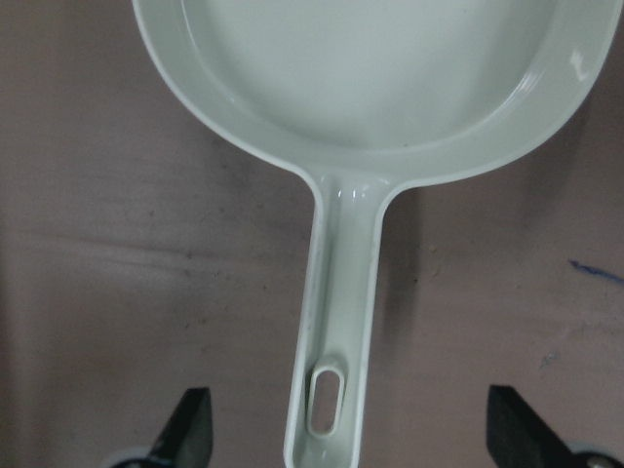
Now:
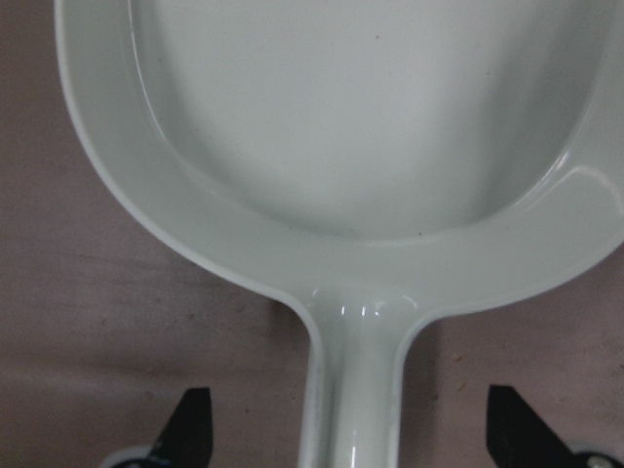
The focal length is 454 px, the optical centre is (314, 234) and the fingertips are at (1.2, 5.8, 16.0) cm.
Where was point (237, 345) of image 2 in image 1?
[257, 235]
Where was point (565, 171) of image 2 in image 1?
[527, 89]
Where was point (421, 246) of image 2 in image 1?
[405, 154]
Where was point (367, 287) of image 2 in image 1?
[358, 175]
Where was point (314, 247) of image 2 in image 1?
[321, 153]
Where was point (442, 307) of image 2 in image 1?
[411, 184]
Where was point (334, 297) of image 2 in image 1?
[334, 181]
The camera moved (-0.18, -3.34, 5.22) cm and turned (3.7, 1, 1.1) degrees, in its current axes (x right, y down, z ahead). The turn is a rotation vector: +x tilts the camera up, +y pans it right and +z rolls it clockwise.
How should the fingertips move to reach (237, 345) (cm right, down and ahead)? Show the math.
Match in image 1: (257, 235)
Lens distortion: small
Corrected for the turn = (257, 235) rotated by (-3.7, -1, -1.1) degrees = (249, 266)
Shift in y = 266 - 345 = -79 px
Pixels from centre = 266 - 234 = 32 px
Depth = (focal length * move down - pixels from centre * move ahead) / shift = (454 * (-3.34) - 32 * 5.22) / (-79) = (-1516.36 - 167.04) / (-79) = -1683.4 / (-79) = 21.3 cm
Right of the camera = (x - centre x) * depth / focal length = (237 - 314) * 21.3 / 454 = -3.6 cm
Down from the camera = (y - centre y) * depth / focal length = (345 - 234) * 21.3 / 454 = 5.2 cm
From the fingertips = (right, down, depth) - fingertips = (-3.6, 5.2, 21.3) - (1.2, 5.8, 16.0) = (-4.8, -0.6, 5.3) cm
Between the fingers? no
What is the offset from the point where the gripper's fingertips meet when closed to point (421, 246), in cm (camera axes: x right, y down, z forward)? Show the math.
Match in image 1: (405, 154)
Lens distortion: small
Corrected for the turn = (405, 154) rotated by (-3.7, -1, -1.1) degrees = (395, 183)
Shift in y = 183 - 246 = -63 px
Pixels from centre = 183 - 234 = -51 px
Depth = (focal length * move down - pixels from centre * move ahead) / shift = (454 * (-3.34) - (-51) * 5.22) / (-63) = (-1516.36 - (-266.22)) / (-63) = -1250.14 / (-63) = 19.8 cm
Right of the camera = (x - centre x) * depth / focal length = (421 - 314) * 19.8 / 454 = 4.7 cm
Down from the camera = (y - centre y) * depth / focal length = (246 - 234) * 19.8 / 454 = 0.5 cm
From the fingertips = (right, down, depth) - fingertips = (4.7, 0.5, 19.8) - (1.2, 5.8, 16.0) = (3.5, -5.3, 3.8) cm
Between the fingers? no
